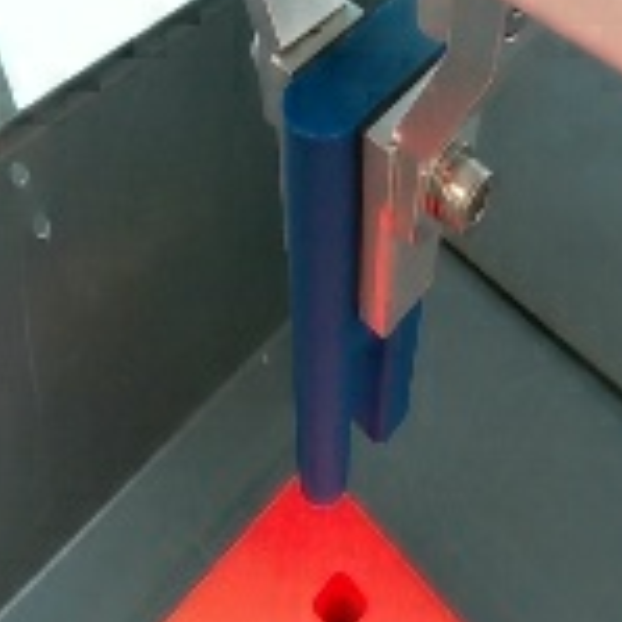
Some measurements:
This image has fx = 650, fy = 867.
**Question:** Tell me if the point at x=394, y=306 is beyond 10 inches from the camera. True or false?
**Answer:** False

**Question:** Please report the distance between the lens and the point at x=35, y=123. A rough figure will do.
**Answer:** 11 inches

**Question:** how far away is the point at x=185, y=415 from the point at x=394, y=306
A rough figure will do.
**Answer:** 10 inches

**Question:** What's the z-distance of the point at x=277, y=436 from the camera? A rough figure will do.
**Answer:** 14 inches

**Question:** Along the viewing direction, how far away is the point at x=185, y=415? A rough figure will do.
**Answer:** 14 inches

